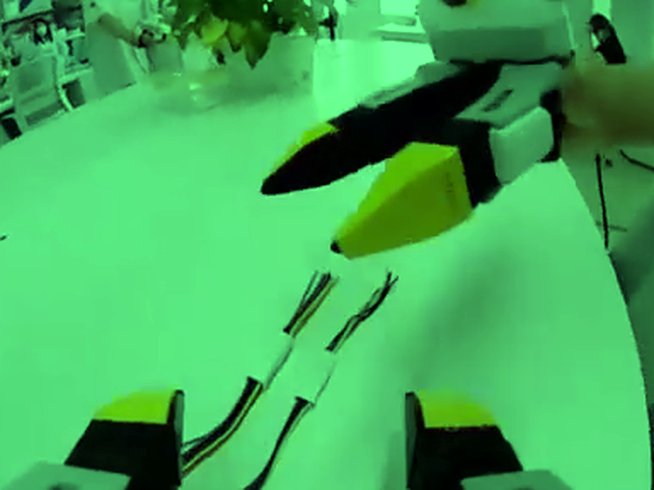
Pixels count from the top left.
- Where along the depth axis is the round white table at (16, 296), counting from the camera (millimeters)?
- 218 millimetres
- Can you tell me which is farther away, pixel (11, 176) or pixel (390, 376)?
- Pixel (11, 176)
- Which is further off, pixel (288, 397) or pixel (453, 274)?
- Pixel (453, 274)
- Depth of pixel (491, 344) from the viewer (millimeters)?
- 194 millimetres
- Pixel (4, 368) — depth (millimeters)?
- 162 millimetres
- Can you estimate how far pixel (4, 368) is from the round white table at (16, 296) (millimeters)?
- 81 millimetres
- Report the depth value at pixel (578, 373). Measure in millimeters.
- 169 millimetres
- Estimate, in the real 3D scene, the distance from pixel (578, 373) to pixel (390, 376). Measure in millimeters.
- 119 millimetres
